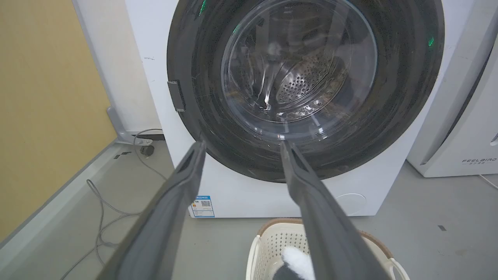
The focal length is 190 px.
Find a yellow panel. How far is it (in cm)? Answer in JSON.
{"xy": [42, 109], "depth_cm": 66.5}
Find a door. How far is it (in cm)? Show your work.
Location: (400, 97)
Endpoints: (176, 91), (431, 91)
Size in pixels = 431 - 176 = 255 px
Real size ~ 47.6 cm
Distance from the camera = focal length * real size / size in pixels = 190 * 47.6 / 255 = 35.5 cm
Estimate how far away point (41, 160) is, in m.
0.664
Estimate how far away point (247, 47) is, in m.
0.383
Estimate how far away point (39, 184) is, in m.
0.656
